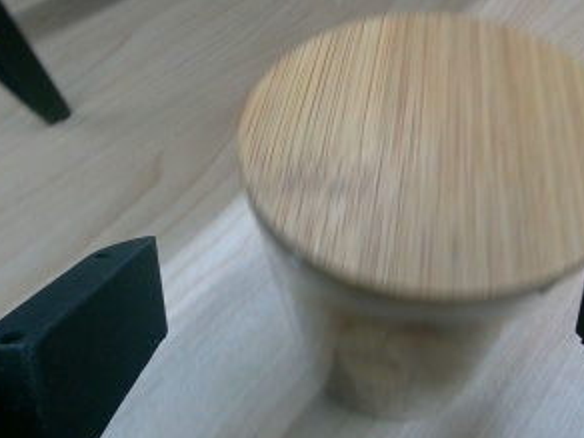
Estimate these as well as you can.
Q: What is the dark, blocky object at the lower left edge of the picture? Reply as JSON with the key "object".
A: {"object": "gripper finger"}
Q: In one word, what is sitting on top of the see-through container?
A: lid
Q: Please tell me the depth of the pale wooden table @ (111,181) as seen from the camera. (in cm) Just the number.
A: 23.1
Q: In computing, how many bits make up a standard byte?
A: Eight bits
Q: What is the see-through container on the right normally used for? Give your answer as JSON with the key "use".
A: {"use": "storing things"}
